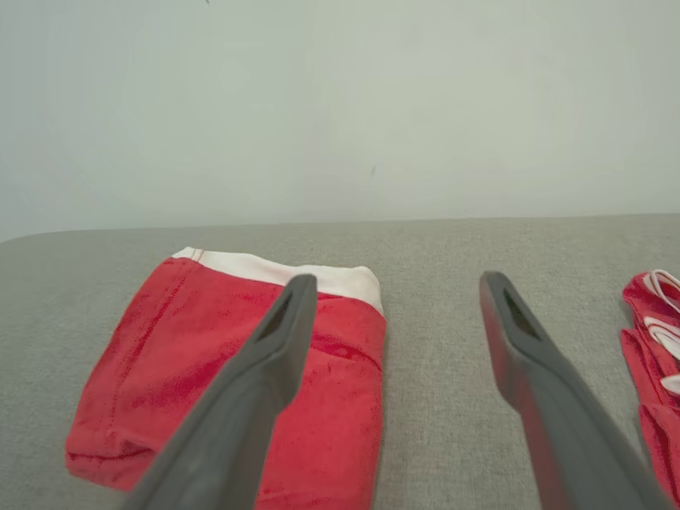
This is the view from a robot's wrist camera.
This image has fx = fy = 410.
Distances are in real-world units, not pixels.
The segment joining the spot at pixel [673, 250] and the spot at pixel [437, 427] has a length of 277 millimetres.
The estimated depth of the spot at pixel [611, 182] from the camera is 514 millimetres.
The range from the camera to the spot at pixel [541, 122] is 499 millimetres.
The depth of the spot at pixel [673, 250] is 320 millimetres.
From the look of it, the spot at pixel [437, 427] is 230 millimetres from the camera.
Measured from the camera, the spot at pixel [311, 463] is 197 millimetres away.
